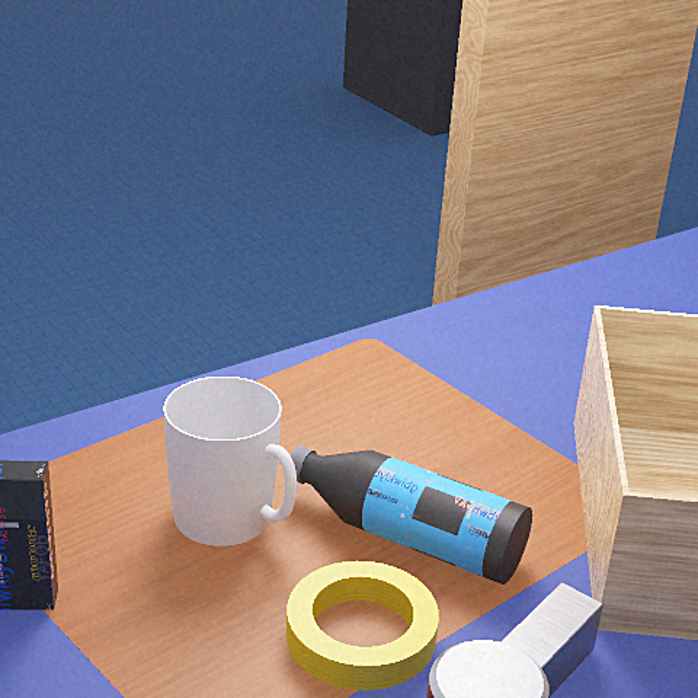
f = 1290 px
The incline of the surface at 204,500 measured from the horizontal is 86°.
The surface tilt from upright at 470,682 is 90°.
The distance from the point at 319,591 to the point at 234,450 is 126 millimetres.
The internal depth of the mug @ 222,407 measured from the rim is 106 millimetres.
